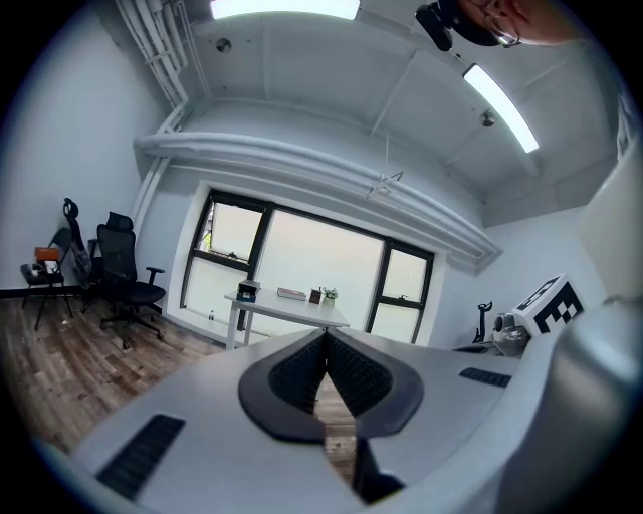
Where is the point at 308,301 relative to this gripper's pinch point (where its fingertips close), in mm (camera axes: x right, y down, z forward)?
(-139, 393, 1324)

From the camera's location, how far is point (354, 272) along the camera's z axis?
2.020 meters

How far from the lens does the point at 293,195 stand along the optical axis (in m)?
1.634

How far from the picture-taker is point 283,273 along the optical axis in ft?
6.177

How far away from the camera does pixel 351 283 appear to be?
6.579ft

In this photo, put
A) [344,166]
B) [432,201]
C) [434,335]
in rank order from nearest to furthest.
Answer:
1. [344,166]
2. [432,201]
3. [434,335]

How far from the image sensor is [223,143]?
3.470 feet

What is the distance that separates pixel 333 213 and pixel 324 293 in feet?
3.043

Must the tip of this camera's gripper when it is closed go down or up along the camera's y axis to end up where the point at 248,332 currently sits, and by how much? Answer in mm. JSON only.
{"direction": "down", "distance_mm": 754}

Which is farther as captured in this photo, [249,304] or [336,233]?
[336,233]

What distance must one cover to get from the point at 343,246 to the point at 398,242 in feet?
2.748

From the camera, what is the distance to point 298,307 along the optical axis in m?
1.158

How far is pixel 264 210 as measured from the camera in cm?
182.8

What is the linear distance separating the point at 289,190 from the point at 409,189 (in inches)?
49.70

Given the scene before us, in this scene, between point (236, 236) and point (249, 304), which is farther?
point (236, 236)

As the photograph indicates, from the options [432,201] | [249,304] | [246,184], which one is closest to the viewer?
[249,304]

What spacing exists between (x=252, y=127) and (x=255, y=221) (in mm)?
1236

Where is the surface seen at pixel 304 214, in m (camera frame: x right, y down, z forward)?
(-0.228, -0.541, 1.924)

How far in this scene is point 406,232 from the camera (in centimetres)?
182.9

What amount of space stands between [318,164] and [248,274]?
1449 millimetres

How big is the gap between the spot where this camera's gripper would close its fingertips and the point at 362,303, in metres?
2.069

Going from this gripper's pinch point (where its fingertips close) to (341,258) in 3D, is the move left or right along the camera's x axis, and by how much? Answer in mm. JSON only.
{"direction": "right", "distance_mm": 240}

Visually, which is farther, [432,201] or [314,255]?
[314,255]

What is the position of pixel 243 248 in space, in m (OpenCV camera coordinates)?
(-1.116, -0.105, 2.007)

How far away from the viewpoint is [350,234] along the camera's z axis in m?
2.047

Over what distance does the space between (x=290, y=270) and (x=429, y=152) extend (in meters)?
2.772

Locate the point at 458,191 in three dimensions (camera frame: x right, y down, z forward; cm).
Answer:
(228.7, -109.0, 192.8)
